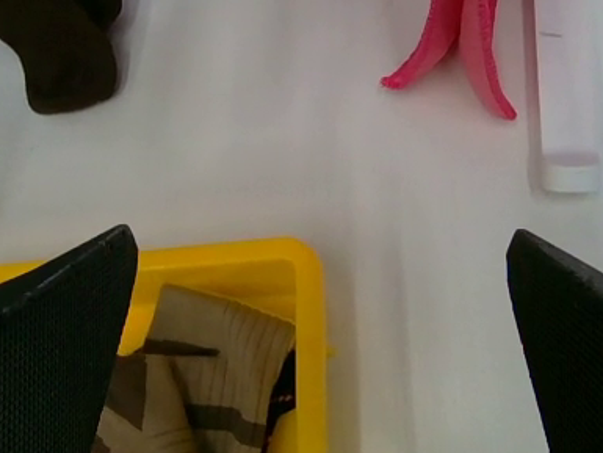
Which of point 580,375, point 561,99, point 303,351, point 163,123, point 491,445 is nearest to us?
point 580,375

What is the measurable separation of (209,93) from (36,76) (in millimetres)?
122

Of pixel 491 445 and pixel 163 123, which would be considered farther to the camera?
pixel 163 123

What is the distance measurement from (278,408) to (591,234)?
0.187 metres

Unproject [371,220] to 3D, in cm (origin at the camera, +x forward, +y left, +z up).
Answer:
(35.5, -4.1, 0.4)

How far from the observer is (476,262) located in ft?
1.089

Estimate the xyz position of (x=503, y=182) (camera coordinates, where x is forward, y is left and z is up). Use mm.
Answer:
(341, -114, 25)

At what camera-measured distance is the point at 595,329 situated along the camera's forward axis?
0.333ft

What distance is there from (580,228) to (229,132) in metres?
0.220

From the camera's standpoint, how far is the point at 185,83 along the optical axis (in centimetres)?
42.2

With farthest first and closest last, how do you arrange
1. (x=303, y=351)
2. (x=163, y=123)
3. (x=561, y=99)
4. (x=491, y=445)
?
(x=163, y=123)
(x=561, y=99)
(x=491, y=445)
(x=303, y=351)

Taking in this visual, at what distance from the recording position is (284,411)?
1.065ft

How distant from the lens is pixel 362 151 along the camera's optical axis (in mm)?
370

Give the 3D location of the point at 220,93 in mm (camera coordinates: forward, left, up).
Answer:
(412, 55, 90)

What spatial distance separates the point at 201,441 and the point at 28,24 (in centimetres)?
28.1

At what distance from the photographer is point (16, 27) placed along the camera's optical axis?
395mm

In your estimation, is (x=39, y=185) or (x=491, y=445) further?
(x=39, y=185)

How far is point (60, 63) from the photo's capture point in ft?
1.360

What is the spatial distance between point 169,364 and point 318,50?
0.219 meters

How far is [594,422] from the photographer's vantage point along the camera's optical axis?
0.103 meters

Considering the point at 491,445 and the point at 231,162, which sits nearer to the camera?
the point at 491,445

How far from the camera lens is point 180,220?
0.389 metres

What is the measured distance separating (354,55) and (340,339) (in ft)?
0.593
